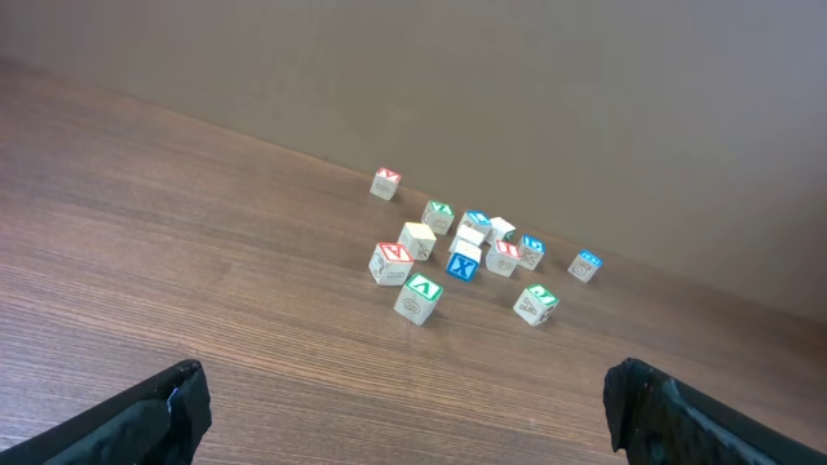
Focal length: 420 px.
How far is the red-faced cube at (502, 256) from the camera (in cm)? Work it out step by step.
True size ≈ 3.9 cm
Edge pixels: (496, 273), (508, 243)
Apparent size = √((508 − 496)² + (273 − 243)²) = 32 px
Distance from the camera = focal length × true size ÷ apparent size = 420 × 3.9 ÷ 32 = 51.2 cm
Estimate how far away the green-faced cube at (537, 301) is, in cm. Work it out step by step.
True size ≈ 4.0 cm
Edge pixels: (523, 318), (548, 290)
Apparent size = √((548 − 523)² + (318 − 290)²) = 38 px
Distance from the camera = focal length × true size ÷ apparent size = 420 × 4.0 ÷ 38 = 44.2 cm
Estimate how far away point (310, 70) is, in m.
0.546
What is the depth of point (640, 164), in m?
0.621
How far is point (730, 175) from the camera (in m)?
0.631
